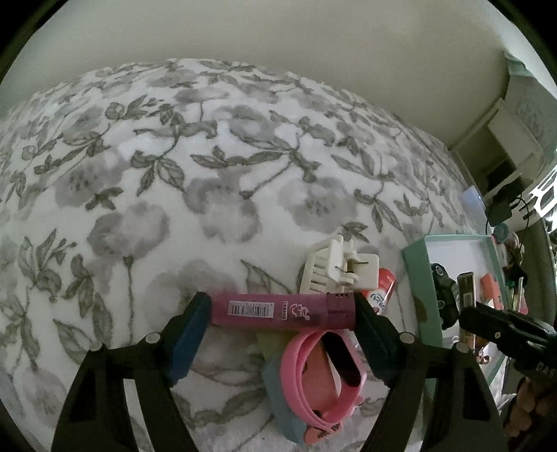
Of point 295,183 and point 418,225, is the latter farther from the camera? Answer yes or no.
yes
Please tell me the depth of point 254,62 as seen from the camera. (Unit: m)
0.288 m
Which has the larger depth value, point 181,139 or point 384,320?
point 181,139
Q: distance between point 343,413 and point 295,183, in m?
0.177 m
What depth would a depth sensor at the camera report for point 413,240, in m?
0.206 m
What's the 3D distance point 418,225 to point 384,320, in m?
0.192 m
Give the depth of point 343,413 relative to the camera. (Unit: m)
0.085 m
